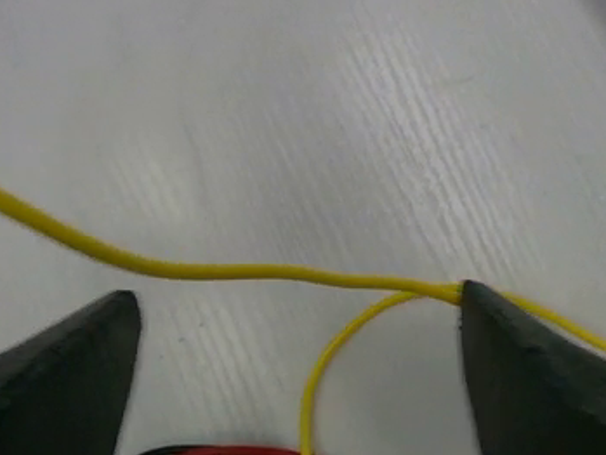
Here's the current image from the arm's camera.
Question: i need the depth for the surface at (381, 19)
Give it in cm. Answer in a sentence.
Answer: The z-distance from the camera to the surface at (381, 19) is 23.2 cm.

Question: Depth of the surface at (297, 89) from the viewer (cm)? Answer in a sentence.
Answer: Along the camera's viewing axis, the surface at (297, 89) is 23.5 cm out.

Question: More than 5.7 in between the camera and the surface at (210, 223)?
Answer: yes

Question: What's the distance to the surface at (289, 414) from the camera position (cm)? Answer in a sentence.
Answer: The z-distance from the camera to the surface at (289, 414) is 21.8 cm.

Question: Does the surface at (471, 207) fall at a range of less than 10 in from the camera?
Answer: yes

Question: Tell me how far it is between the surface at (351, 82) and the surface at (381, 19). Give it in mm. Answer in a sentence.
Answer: The distance separating the surface at (351, 82) and the surface at (381, 19) is roughly 24 mm.

